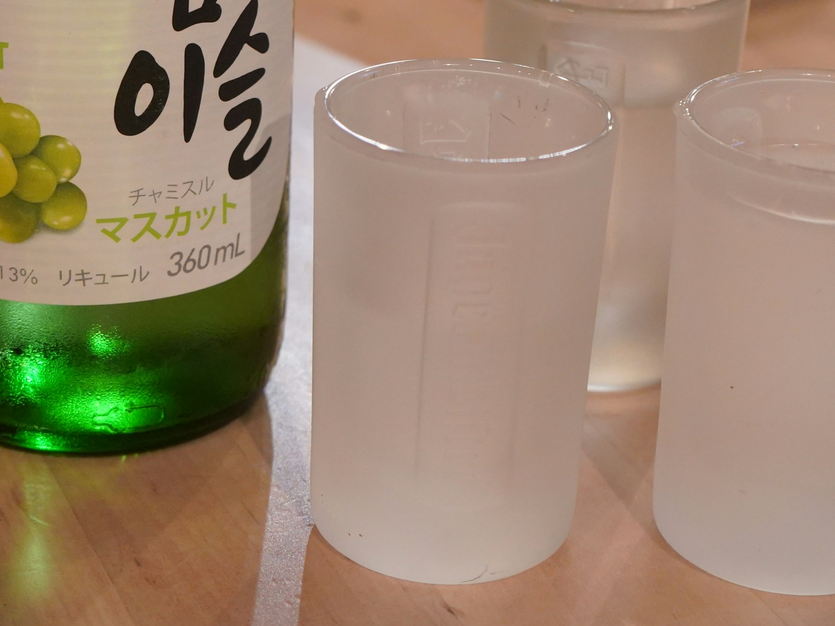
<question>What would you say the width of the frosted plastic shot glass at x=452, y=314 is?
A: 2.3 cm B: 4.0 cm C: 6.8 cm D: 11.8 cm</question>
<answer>B: 4.0 cm</answer>
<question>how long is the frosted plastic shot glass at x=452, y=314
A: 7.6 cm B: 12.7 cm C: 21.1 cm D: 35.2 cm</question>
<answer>A: 7.6 cm</answer>
